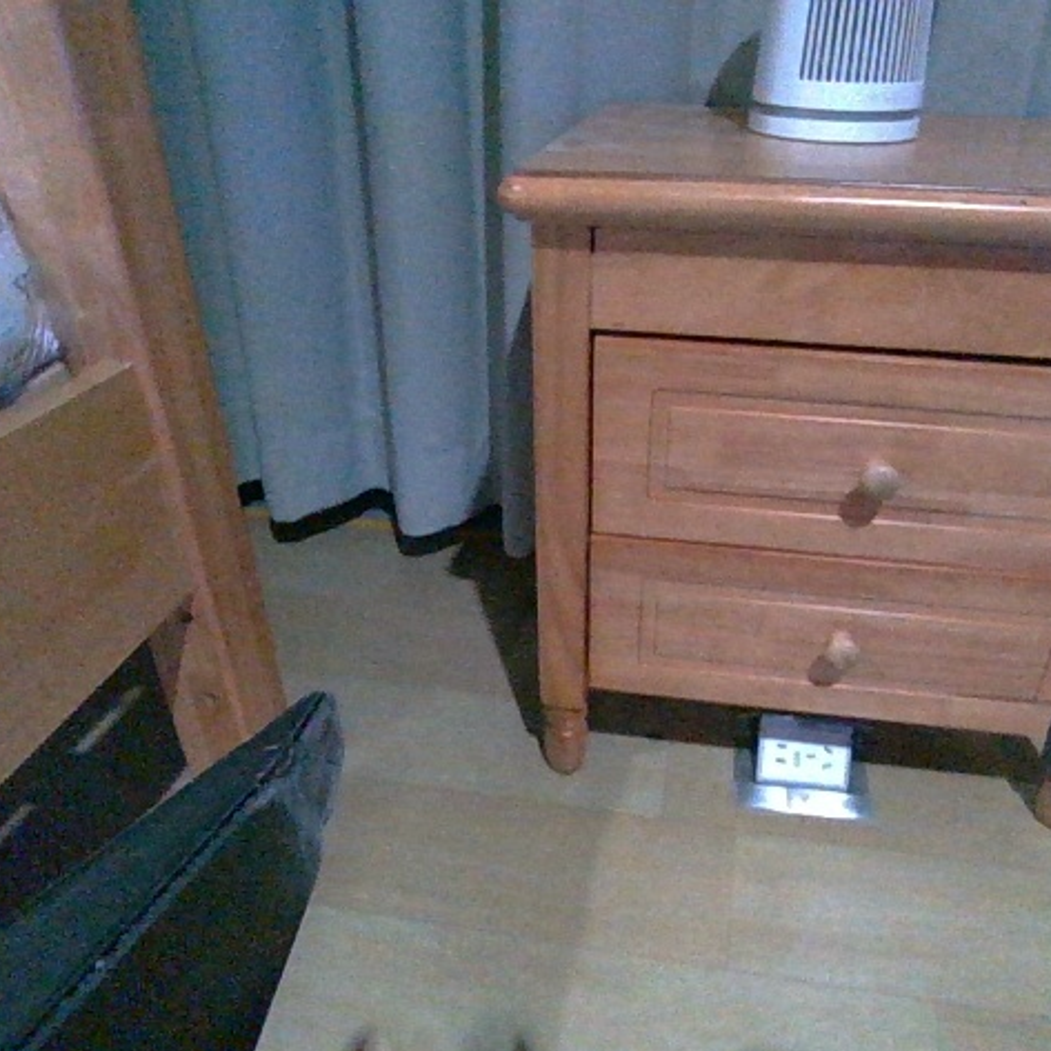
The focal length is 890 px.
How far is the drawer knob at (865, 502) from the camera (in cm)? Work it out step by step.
Physical size ≈ 4.5 cm
Edges: (849, 525), (890, 468)
Size in the image = √((890 − 849)² + (525 − 468)²) = 70 px
Distance from the camera = focal length × physical size ÷ size in the image = 890 × 4.5 ÷ 70 = 57.2 cm
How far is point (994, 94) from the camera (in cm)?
72.4
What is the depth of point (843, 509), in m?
0.548
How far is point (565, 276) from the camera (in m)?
0.489
